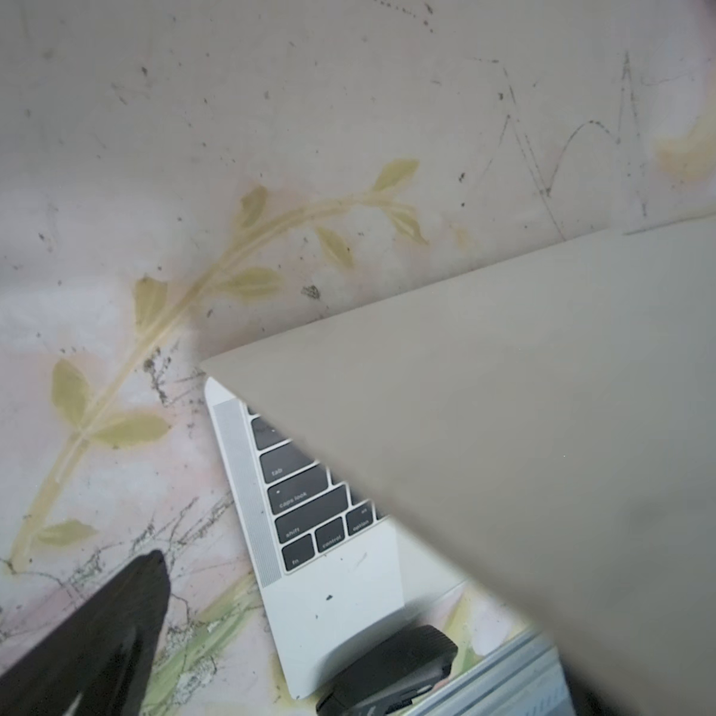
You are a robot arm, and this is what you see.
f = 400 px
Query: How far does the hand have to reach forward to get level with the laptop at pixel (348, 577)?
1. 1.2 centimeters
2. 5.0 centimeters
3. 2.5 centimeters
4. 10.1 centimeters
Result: 4.
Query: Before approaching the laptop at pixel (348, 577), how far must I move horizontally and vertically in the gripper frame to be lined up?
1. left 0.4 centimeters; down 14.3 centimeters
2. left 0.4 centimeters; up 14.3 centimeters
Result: 1.
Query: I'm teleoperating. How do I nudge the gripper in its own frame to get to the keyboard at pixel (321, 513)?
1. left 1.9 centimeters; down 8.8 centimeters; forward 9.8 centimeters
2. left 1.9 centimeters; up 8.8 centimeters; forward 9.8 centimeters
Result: 1.
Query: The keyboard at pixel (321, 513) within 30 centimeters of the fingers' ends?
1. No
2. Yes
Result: 2.
